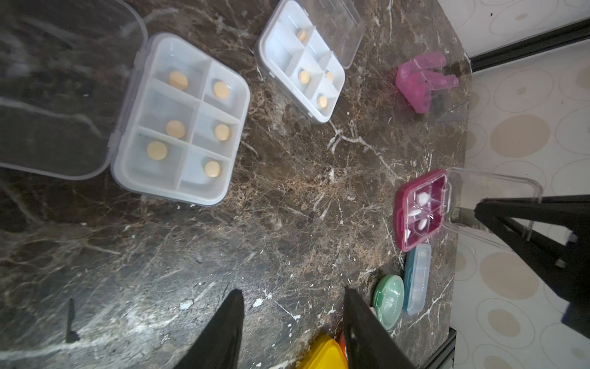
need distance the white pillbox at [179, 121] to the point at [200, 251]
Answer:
It comes to 9.1 centimeters.
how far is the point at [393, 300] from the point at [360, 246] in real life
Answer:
Around 10.7 centimeters.
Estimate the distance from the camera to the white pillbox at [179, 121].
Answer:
The camera is 13.9 centimeters from the white pillbox at [179, 121].
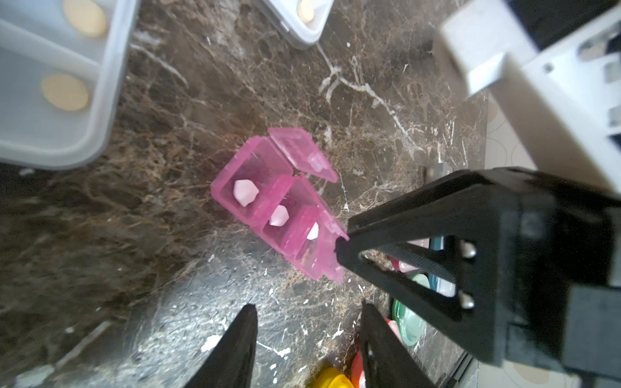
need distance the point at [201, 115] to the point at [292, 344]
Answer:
It comes to 15.3 centimeters.
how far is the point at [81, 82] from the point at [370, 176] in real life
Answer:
Around 19.6 centimeters.
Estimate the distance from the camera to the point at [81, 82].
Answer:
The camera is 7.8 centimeters from the point at [81, 82].
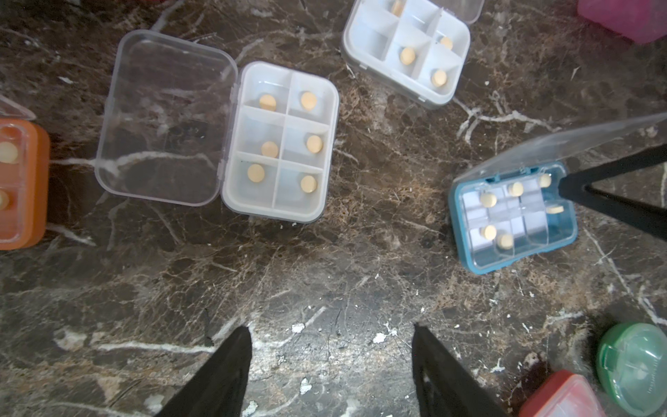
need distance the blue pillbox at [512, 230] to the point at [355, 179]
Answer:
It comes to 13.2 centimeters.
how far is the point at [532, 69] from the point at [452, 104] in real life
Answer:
Around 9.3 centimeters.
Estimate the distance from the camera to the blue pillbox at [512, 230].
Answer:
The camera is 18.7 centimeters from the blue pillbox at [512, 230].
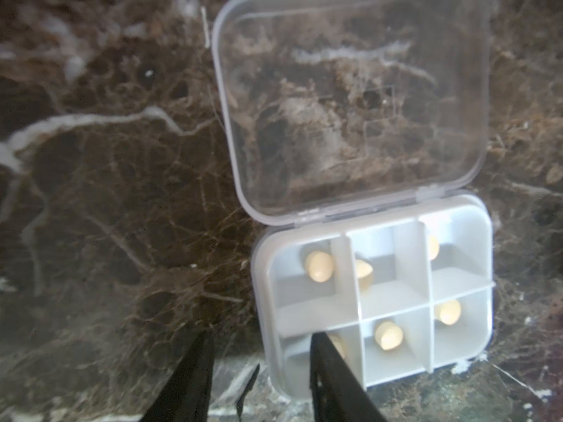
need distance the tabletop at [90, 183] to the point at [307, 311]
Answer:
It comes to 9.3 centimeters.
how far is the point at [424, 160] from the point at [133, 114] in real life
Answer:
Around 11.8 centimeters.
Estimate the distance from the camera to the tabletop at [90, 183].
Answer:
The camera is 8.1 centimeters from the tabletop at [90, 183].
